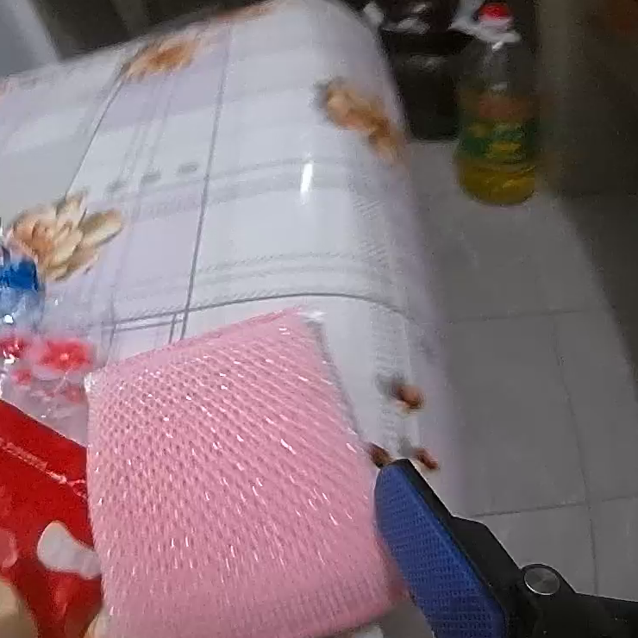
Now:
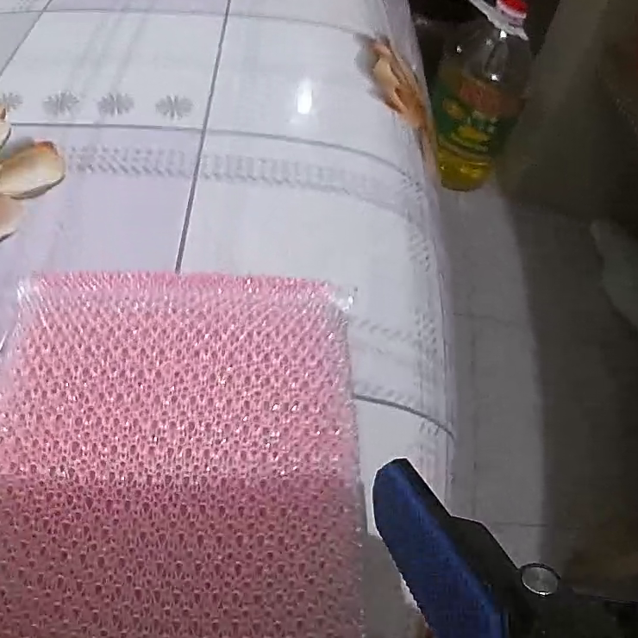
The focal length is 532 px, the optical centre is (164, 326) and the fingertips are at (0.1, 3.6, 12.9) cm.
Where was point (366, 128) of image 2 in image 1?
[319, 144]
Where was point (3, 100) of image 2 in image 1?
[78, 193]
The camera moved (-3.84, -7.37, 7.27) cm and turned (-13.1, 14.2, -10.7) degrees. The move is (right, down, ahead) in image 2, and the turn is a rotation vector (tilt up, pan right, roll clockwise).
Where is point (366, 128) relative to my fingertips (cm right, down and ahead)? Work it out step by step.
Same point in image 1: (319, 144)
Lens distortion: large, but it has little effect on this depth
With the camera's turn undone = (319, 144) rotated by (13.1, -14.2, 10.7) degrees = (236, 31)
Disparity in x = 236 - 366 = -130 px
Pixels from centre = 236 - 164 = 72 px
Depth = (focal length × move right - pixels from centre × move ahead) / disparity = (532 × (-3.84) - 72 × 7.27) / (-130) = (-2042.88 - 523.44) / (-130) = -2566.32 / (-130) = 19.7 cm
Right of the camera ≈ 8.3 cm
Down from the camera ≈ -8.1 cm
Offset = (right, down, depth) - fingertips = (8.3, -8.1, 19.7) - (0.1, 3.6, 12.9) = (8.2, -11.7, 6.8) cm
Is that point where the fingertips would close? no
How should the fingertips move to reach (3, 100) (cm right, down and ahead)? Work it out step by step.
Same point in image 1: (78, 193)
Lens distortion: too large to triangulate
Estimated depth ≈ 21.0 cm
Right of the camera ≈ -7.0 cm
Down from the camera ≈ -9.9 cm
Offset = (right, down, depth) - fingertips = (-7.0, -9.9, 21.0) - (0.1, 3.6, 12.9) = (-7.1, -13.5, 8.1) cm
Is that point where the fingertips would close? no
